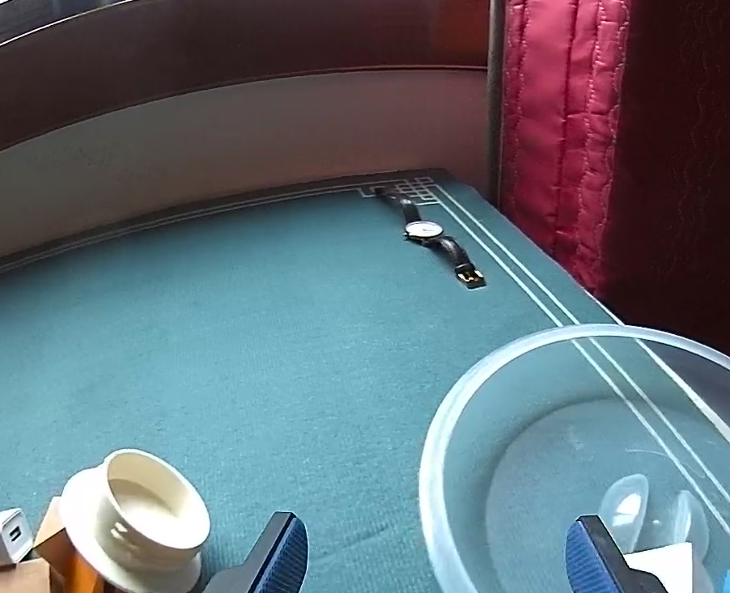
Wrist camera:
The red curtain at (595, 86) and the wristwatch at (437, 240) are 0.176 metres apart.
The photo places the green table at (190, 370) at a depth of 0.291 metres.
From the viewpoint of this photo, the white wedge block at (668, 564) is 0.145 metres away.
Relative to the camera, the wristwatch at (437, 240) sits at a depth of 0.396 metres.
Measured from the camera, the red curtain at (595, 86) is 0.324 metres away.
